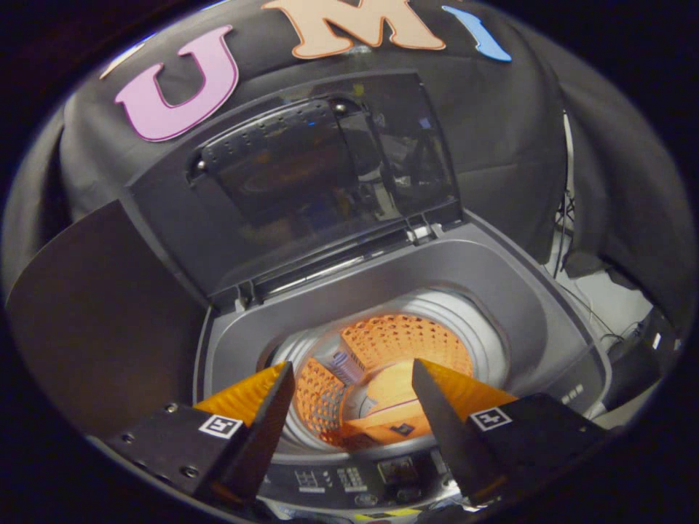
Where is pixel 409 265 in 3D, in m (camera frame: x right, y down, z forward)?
(0.072, 0.004, 0.279)

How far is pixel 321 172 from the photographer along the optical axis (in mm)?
224

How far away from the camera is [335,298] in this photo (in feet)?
0.933

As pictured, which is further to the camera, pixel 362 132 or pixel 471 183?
pixel 471 183

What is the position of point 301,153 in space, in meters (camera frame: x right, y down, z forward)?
(-0.046, -0.121, 0.206)

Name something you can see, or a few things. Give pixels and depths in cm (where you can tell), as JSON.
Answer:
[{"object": "washing machine", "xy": [524, 306], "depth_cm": 17.2}, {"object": "drum", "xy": [392, 342]}]

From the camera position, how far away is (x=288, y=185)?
227 mm

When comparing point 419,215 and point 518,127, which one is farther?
point 518,127

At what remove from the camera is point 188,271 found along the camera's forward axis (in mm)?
260

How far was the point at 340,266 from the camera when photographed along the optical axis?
286 millimetres

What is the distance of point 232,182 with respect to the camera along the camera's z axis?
8.28 inches

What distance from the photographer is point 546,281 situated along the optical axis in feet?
0.509

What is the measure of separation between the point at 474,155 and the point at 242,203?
477 mm

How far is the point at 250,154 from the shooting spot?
19.6 centimetres

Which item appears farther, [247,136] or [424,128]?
[424,128]

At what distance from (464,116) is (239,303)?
563 millimetres

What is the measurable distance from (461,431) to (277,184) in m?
0.259

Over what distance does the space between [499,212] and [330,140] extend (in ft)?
1.723
